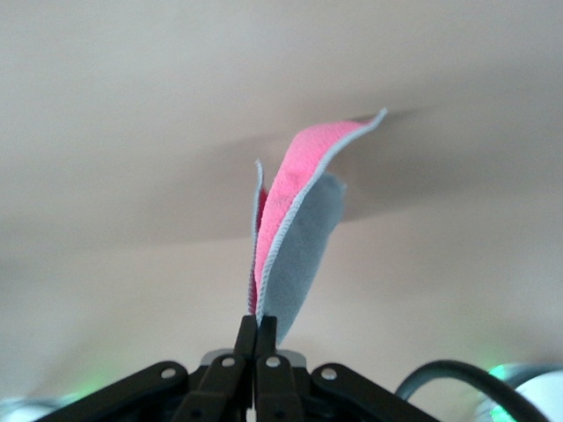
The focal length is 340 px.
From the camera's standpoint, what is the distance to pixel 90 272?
55.0 cm

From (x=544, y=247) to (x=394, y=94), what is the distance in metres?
0.317

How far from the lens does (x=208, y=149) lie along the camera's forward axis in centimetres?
44.7

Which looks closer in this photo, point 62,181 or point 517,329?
point 62,181

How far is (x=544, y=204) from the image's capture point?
45.4 centimetres

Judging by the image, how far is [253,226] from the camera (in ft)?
1.627

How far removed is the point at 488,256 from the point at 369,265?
172 millimetres

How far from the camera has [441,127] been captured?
417mm

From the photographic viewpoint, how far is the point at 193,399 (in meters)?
0.092

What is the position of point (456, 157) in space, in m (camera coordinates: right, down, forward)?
(0.221, -0.070, 0.433)

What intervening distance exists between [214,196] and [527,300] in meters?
0.506

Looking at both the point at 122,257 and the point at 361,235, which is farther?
the point at 122,257

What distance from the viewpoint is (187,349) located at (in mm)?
617

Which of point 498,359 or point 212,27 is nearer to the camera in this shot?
point 212,27

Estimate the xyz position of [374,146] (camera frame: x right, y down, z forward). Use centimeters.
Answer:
(11.5, -8.4, 43.3)

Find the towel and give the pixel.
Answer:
[295,232]

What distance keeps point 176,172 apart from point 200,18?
0.193 m

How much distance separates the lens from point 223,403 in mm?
90
